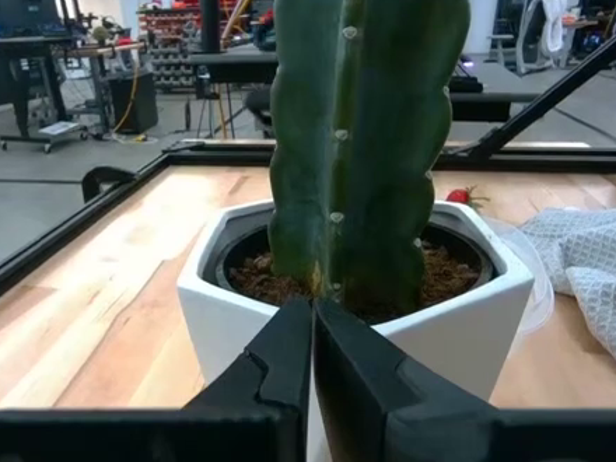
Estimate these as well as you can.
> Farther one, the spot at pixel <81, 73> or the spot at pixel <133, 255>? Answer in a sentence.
The spot at pixel <81, 73> is further.
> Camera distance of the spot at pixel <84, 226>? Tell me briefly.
Somewhere near 53.6 cm.
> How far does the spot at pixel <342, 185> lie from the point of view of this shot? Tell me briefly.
About 16.2 cm from the camera.
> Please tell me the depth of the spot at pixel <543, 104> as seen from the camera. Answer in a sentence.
Its depth is about 72.9 cm.
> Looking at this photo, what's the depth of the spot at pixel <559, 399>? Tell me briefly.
Approximately 30.9 cm.
